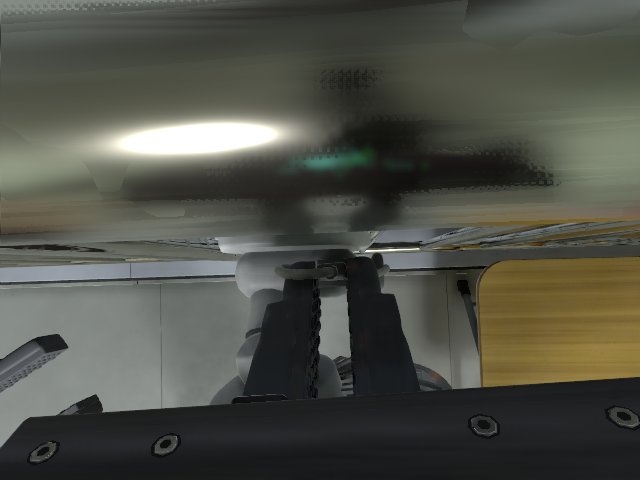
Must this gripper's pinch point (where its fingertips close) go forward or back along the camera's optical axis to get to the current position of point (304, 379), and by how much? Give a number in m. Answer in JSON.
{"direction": "back", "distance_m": 0.064}

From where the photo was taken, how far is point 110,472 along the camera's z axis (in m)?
0.065

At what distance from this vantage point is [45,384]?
3.996 ft

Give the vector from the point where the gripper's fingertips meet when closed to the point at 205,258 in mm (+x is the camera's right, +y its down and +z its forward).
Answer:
(-187, 13, 510)

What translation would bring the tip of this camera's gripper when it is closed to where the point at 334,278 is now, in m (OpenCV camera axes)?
(0.000, -0.002, -0.006)

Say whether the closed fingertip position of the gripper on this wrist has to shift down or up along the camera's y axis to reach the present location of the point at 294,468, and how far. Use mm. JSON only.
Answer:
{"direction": "down", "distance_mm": 17}

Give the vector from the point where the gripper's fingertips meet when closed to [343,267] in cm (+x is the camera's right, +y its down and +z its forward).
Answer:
(0.4, -0.6, -0.7)

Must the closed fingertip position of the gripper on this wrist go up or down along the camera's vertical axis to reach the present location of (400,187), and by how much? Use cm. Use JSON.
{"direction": "up", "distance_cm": 2.4}

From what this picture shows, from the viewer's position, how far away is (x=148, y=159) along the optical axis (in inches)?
2.47

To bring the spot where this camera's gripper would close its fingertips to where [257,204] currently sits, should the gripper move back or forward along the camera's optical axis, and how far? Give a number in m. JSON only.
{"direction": "back", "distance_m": 0.094}

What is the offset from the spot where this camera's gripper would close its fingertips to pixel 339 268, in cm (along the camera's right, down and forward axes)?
(0.2, -0.6, -0.7)

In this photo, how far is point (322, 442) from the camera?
0.066 m

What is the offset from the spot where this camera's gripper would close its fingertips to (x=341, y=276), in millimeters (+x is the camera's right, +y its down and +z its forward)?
(3, -3, -7)

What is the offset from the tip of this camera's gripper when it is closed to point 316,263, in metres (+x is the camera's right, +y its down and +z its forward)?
(-0.006, -0.006, 0.019)

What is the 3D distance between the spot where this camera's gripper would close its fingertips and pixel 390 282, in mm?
1021

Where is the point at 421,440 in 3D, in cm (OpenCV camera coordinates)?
(1.5, 3.0, 6.4)

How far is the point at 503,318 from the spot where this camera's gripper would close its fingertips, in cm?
59.7
